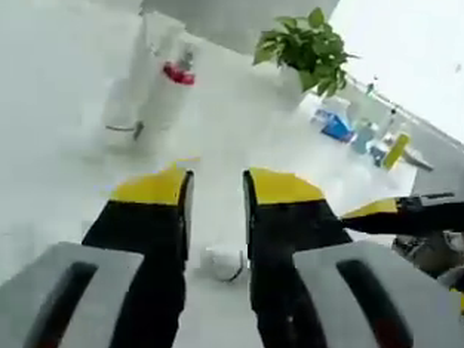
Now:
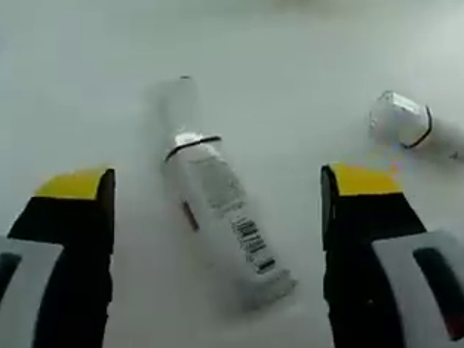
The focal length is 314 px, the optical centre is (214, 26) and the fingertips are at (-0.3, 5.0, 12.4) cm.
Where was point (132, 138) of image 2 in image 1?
[5, 261]
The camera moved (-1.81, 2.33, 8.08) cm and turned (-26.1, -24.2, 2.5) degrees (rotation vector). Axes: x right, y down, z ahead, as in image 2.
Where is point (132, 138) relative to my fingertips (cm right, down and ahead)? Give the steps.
Same point in image 1: (5, 261)
Lens distortion: too large to triangulate
Depth by eye ~ 16.0 cm
Right of the camera ~ -4.5 cm
Down from the camera ~ 6.1 cm
From the fingertips = (right, down, depth) - fingertips = (-4.5, 6.1, 16.0) - (-0.3, 5.0, 12.4) = (-4.2, 1.1, 3.6) cm
Between the fingers? no
